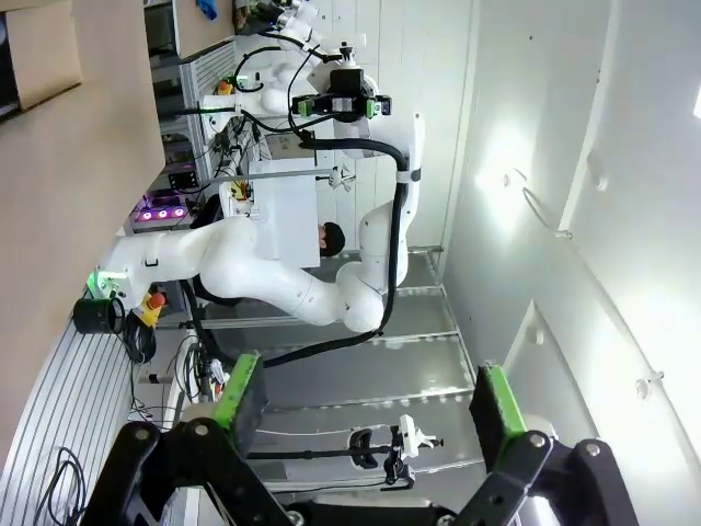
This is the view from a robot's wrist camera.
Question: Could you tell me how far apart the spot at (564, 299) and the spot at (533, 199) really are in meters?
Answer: 0.66 meters

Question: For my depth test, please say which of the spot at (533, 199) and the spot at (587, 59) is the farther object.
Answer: the spot at (533, 199)

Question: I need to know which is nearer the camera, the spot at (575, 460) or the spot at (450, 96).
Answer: the spot at (575, 460)

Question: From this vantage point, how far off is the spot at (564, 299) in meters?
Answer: 2.05 meters

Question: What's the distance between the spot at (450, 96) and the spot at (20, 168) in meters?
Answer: 3.23 meters

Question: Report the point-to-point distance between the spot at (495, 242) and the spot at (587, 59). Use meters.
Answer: 1.60 meters

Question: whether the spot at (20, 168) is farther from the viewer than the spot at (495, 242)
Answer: no

